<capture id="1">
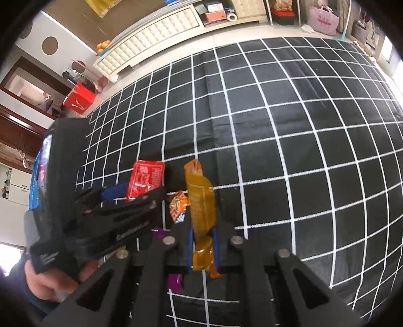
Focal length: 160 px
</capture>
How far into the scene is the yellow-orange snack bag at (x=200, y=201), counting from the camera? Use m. Around 0.092 meters
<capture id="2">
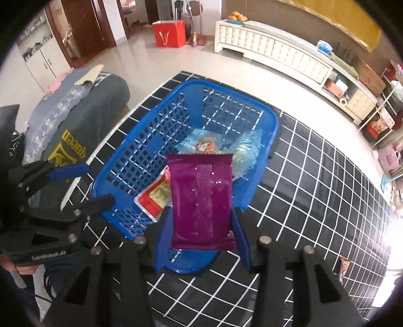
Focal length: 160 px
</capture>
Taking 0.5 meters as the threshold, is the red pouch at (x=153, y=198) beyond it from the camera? No
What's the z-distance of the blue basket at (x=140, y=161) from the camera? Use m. Around 0.231 meters
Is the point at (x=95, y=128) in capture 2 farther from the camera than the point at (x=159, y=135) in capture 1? Yes
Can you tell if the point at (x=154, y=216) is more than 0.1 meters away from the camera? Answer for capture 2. Yes
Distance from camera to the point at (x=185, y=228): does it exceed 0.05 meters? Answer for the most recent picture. Yes
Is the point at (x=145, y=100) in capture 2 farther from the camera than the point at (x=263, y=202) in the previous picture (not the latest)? Yes
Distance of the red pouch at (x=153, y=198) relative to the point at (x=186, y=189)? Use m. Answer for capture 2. Around 0.173 meters
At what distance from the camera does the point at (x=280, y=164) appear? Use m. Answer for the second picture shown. Around 0.304 meters
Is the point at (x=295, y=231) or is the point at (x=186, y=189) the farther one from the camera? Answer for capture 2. The point at (x=295, y=231)
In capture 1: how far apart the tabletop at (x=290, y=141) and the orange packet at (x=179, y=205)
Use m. Around 0.149 meters
